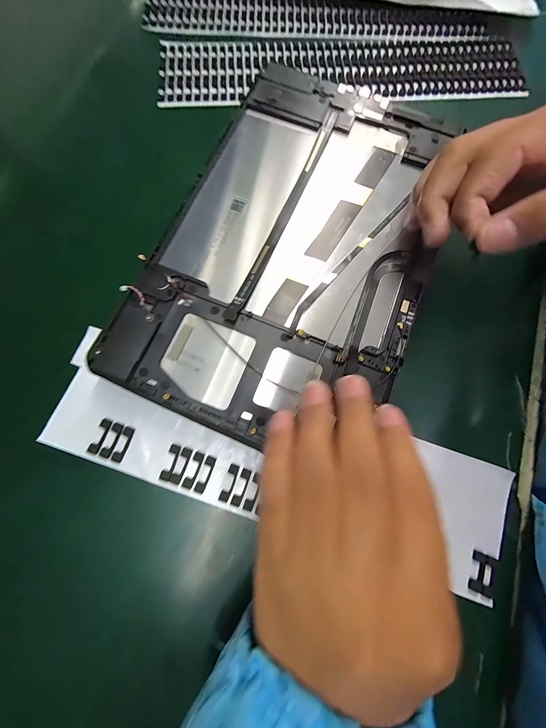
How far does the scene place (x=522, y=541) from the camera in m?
0.153

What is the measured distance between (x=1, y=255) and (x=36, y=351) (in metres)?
0.147

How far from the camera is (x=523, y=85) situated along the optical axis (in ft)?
0.760

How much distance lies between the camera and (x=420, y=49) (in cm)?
23.8

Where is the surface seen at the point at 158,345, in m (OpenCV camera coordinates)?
(-0.060, -0.010, 0.144)

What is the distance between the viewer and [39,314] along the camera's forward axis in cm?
41.3

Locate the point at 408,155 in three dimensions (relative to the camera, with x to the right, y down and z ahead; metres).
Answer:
(0.088, -0.135, 0.178)

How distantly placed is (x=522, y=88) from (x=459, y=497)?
335 mm

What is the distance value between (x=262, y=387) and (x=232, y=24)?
0.325m

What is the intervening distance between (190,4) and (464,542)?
0.464 m

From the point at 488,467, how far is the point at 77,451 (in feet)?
0.768

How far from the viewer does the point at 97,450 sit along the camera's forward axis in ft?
0.497

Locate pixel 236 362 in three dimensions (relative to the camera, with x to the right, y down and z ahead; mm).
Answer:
(-19, -1, 143)

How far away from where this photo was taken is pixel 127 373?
136 millimetres

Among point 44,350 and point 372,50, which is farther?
point 44,350

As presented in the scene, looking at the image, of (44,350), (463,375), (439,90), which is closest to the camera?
(463,375)

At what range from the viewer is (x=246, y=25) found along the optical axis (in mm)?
239

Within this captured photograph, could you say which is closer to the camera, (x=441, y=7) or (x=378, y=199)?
(x=378, y=199)

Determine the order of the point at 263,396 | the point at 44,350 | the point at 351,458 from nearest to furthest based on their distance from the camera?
1. the point at 351,458
2. the point at 263,396
3. the point at 44,350

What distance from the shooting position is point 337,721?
0.080 metres

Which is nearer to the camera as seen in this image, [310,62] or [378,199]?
[378,199]

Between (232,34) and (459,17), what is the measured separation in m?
0.202

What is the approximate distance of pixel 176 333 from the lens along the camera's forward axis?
146mm
